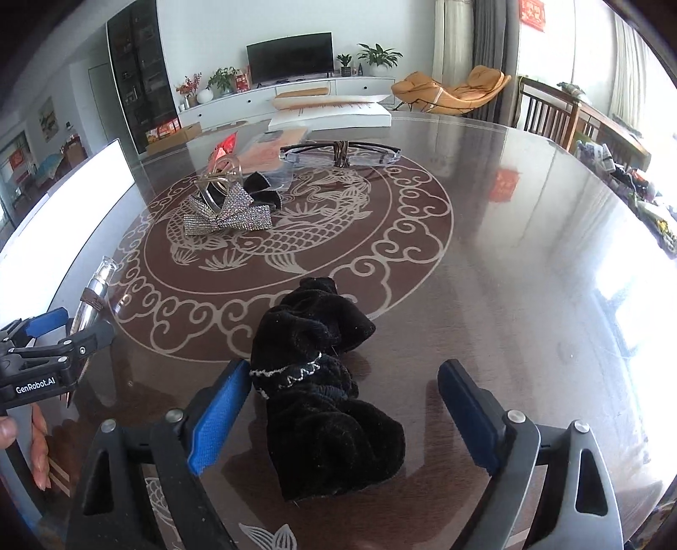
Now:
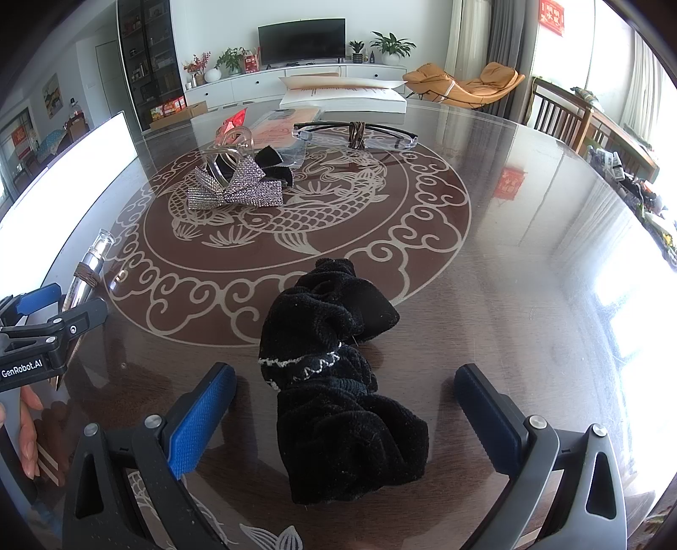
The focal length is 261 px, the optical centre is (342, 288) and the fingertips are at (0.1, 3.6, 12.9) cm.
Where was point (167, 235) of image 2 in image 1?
[166, 260]
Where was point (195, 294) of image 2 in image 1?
[194, 315]
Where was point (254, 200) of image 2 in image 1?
[245, 225]
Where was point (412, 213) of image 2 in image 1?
[395, 227]
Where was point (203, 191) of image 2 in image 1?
[197, 217]
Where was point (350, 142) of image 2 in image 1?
[335, 161]
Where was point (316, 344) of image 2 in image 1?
[296, 355]
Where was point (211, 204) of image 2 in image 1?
[205, 229]
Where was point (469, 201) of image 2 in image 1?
[452, 210]
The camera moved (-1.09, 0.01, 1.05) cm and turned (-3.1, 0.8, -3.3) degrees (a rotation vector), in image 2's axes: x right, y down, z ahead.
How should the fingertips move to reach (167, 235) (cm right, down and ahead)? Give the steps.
Match in image 1: (166, 260)
Lens distortion: too large to triangulate
Estimated depth ≈ 17.9 cm
Right of the camera ≈ -14.6 cm
Down from the camera ≈ -4.5 cm
From the fingertips = (right, down, depth) − fingertips = (-14.6, -4.5, 17.9) − (0.1, 3.6, 12.9) = (-14.7, -8.1, 5.0) cm
Would closing now pinch that exact spot? no
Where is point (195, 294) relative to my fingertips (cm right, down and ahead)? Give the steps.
Match in image 1: (194, 315)
Lens distortion: too large to triangulate
Estimated depth ≈ 14.4 cm
Right of the camera ≈ -9.1 cm
Down from the camera ≈ 0.3 cm
From the fingertips = (right, down, depth) − fingertips = (-9.1, 0.3, 14.4) − (0.1, 3.6, 12.9) = (-9.2, -3.3, 1.5) cm
Would closing now pinch that exact spot? no
